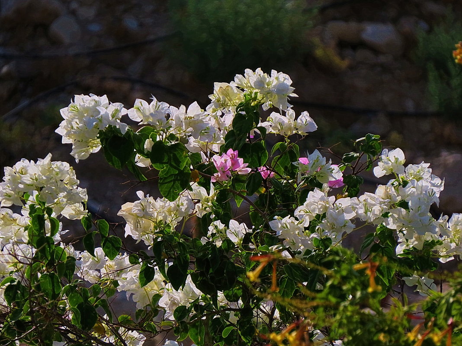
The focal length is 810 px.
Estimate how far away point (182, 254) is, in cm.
154.5
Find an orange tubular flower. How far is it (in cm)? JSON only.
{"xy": [262, 266], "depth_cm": 108.3}
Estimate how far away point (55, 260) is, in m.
1.53
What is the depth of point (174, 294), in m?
1.75
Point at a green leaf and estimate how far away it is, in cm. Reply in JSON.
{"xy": [120, 149], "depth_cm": 145.3}
